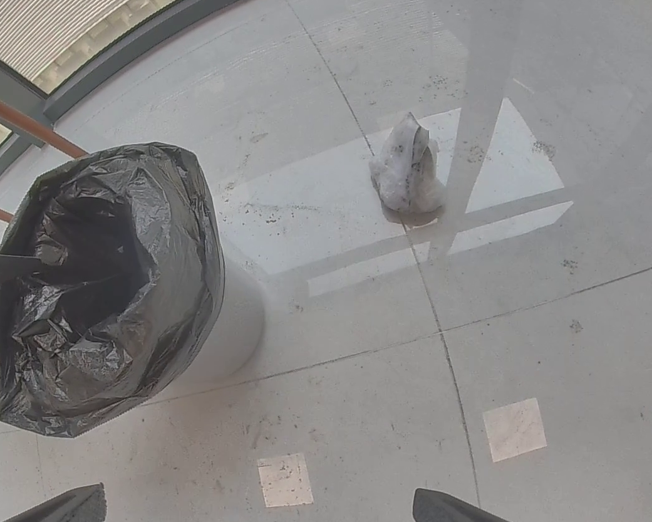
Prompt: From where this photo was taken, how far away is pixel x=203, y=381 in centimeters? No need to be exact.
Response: Roughly 42 cm.

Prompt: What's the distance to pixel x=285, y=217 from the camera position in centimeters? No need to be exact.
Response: Roughly 49 cm.

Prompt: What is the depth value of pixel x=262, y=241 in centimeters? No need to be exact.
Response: Roughly 48 cm.

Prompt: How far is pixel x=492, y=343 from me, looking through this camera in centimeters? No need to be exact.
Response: Roughly 37 cm.

